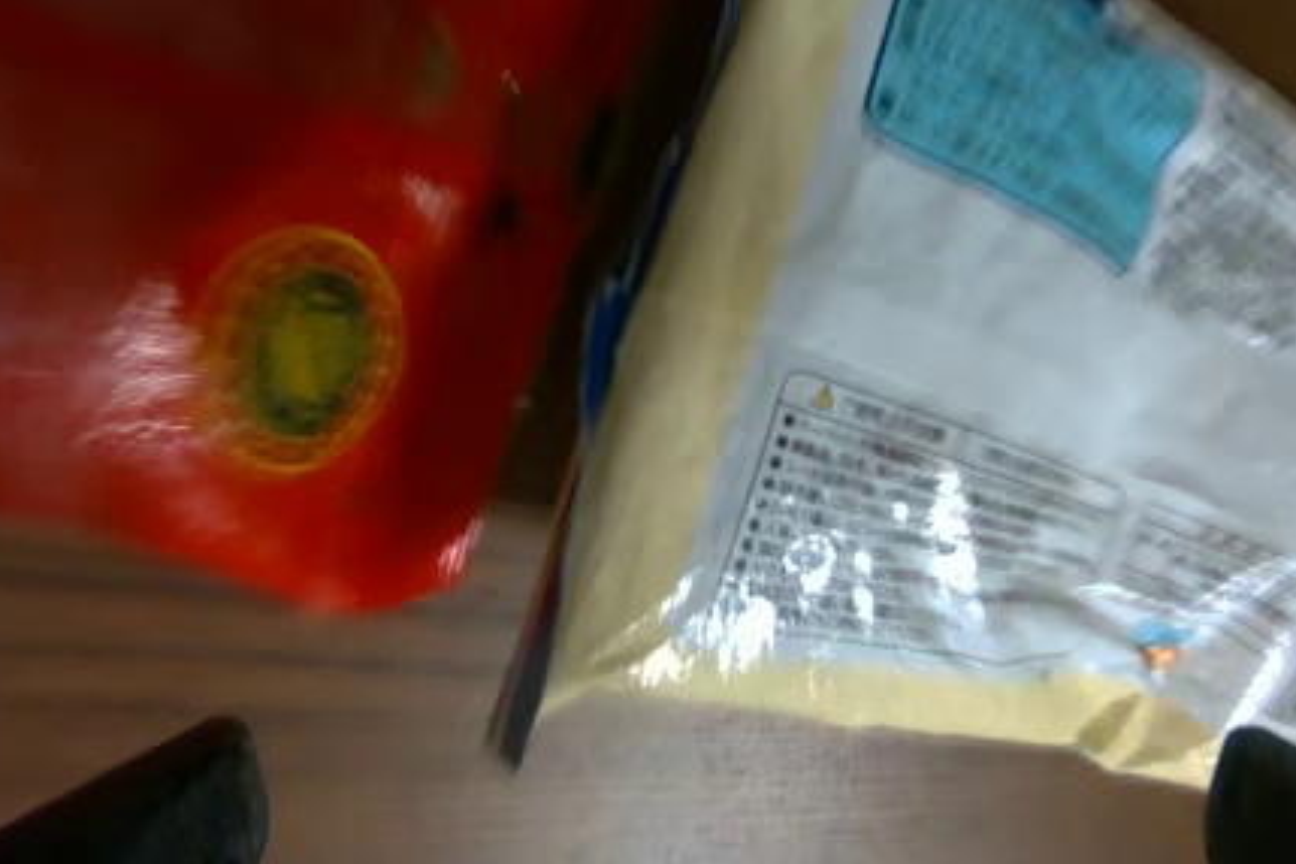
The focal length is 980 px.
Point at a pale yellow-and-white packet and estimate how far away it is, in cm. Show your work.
Location: (1073, 385)
Edges: (963, 731), (1180, 27)
Size in pixels = √((1180 - 963)² + (731 - 27)²) = 737 px
True size ≈ 12.0 cm
Distance from the camera = focal length · true size / size in pixels = 980 · 12.0 / 737 = 16.0 cm
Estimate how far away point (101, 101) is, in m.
0.092
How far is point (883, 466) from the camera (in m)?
0.136
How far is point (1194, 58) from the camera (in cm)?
15.5
